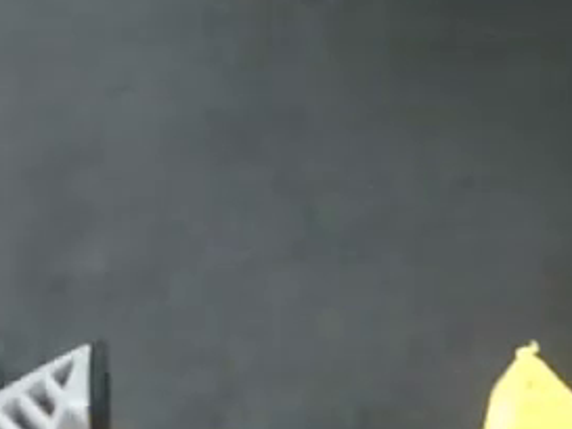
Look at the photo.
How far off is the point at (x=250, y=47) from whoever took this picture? 8.0 in
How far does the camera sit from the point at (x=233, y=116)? 8.1 in
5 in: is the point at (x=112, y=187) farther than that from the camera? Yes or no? yes
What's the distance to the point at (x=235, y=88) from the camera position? 8.1 in
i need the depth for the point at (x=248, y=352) 8.6 in
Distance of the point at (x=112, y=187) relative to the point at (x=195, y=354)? 1.7 in
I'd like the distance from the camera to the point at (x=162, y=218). 8.3 in
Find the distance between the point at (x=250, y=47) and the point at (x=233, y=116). 0.6 in
